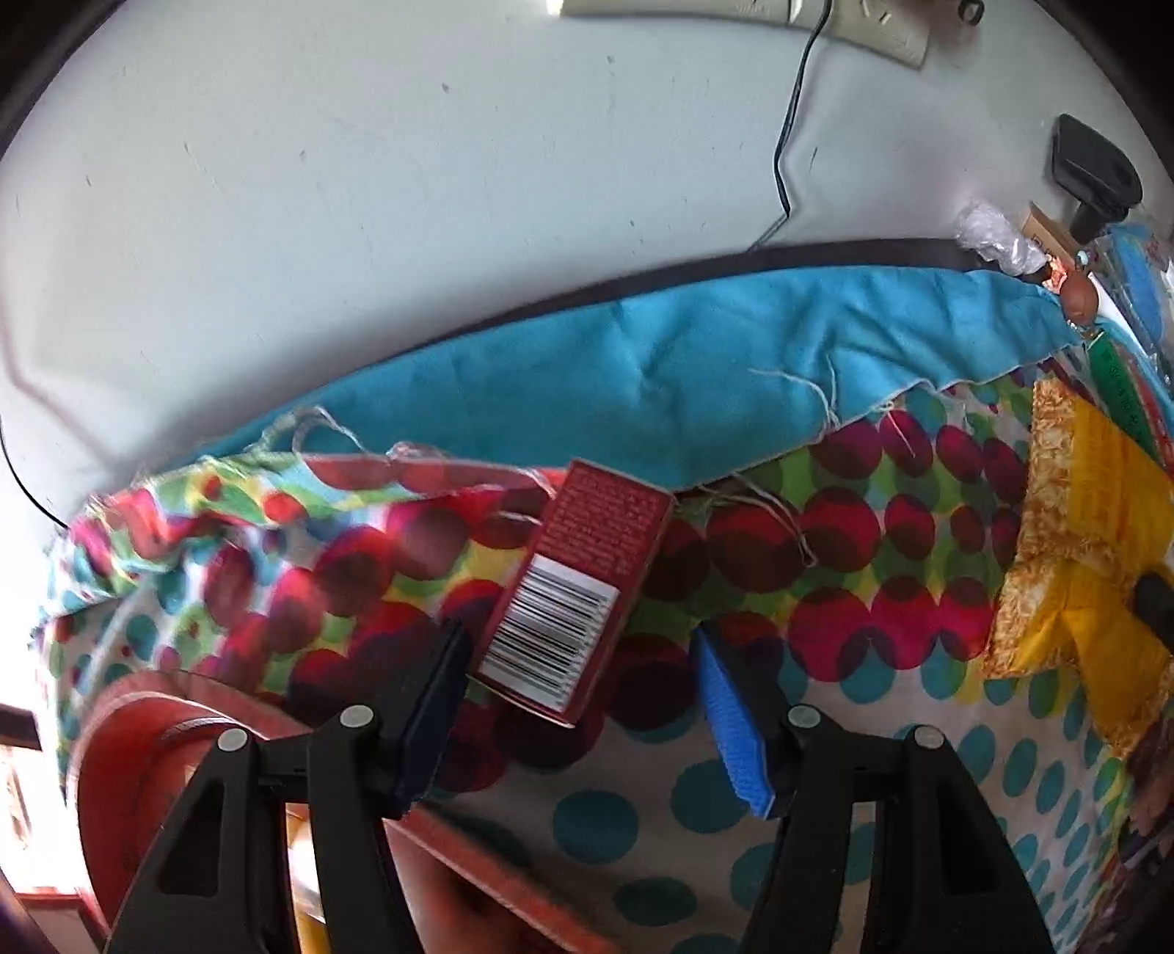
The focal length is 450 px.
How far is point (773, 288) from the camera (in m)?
0.162
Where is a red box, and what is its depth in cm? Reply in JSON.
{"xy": [580, 588], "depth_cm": 10.4}
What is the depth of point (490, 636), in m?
0.102
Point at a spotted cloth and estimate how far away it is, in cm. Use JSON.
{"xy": [844, 588], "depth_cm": 12.4}
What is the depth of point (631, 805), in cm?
10.8
